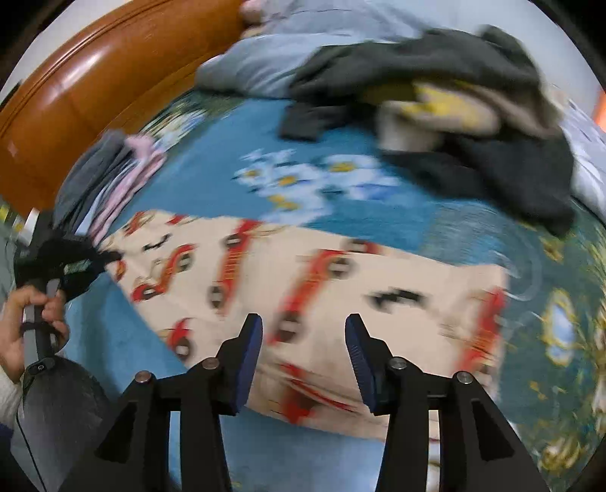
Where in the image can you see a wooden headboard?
[95,95]

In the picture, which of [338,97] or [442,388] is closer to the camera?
[442,388]

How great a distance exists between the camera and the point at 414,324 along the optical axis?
15.4 cm

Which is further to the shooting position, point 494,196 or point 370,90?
point 370,90

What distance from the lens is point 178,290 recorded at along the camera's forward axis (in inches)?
8.29

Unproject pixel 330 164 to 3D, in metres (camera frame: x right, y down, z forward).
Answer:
(0.037, -0.126, 0.288)

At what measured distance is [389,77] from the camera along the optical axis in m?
0.210

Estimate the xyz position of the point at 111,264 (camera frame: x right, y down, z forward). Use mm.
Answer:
(-265, 7, 245)

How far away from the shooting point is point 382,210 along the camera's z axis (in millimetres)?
235

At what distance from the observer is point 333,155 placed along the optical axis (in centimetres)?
29.6

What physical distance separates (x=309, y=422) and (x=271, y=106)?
527 millimetres

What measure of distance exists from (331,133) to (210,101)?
47.9 cm

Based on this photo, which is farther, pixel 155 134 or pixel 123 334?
pixel 155 134

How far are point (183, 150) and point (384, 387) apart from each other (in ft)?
1.765

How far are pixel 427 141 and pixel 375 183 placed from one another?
0.278 ft

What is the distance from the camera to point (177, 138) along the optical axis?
46.6 cm

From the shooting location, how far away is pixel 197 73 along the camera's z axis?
0.523 meters

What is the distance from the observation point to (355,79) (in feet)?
0.786
